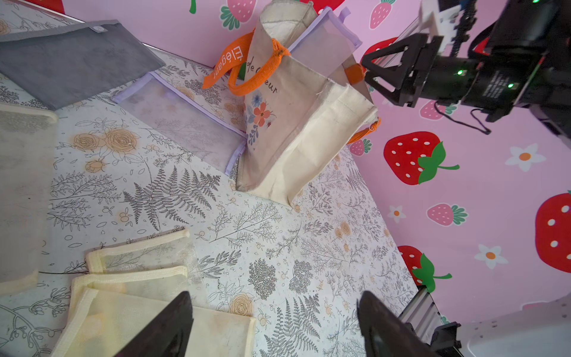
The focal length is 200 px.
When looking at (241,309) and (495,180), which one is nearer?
(241,309)

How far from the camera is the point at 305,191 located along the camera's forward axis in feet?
1.725

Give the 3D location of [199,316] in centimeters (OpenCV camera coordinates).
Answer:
(-11.0, 16.9, 27.5)

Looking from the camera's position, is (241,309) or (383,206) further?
(383,206)

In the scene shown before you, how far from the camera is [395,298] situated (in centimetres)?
53.9

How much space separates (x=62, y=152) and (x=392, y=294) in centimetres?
73.4

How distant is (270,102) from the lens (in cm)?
35.0

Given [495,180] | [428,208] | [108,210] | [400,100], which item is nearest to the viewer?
[108,210]

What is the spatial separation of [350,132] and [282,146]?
0.120m

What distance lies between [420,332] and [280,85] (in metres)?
0.674

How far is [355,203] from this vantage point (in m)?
0.634

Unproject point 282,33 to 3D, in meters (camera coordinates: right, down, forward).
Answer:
(0.007, -0.279, 0.392)

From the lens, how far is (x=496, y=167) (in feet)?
1.753

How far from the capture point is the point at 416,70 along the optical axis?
27.3 centimetres

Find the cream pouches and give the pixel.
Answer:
(146,318)

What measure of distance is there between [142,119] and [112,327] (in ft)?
0.985

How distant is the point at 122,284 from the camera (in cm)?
24.3

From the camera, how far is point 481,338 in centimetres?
35.2
